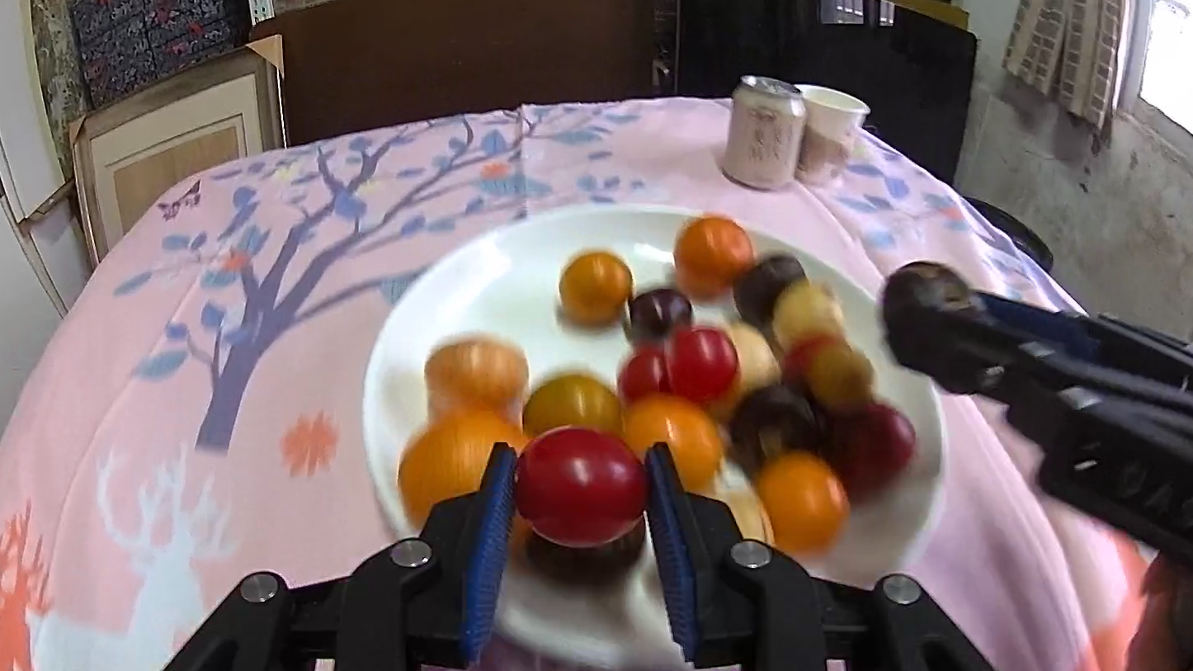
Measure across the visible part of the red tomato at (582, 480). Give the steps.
True size ~ 2.8 cm
Edge pixels: (582, 427), (582, 549)
Size in pixels = 549 - 427 = 122 px
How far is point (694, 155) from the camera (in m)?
0.46
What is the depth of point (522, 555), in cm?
15.8
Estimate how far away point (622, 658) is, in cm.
12.1
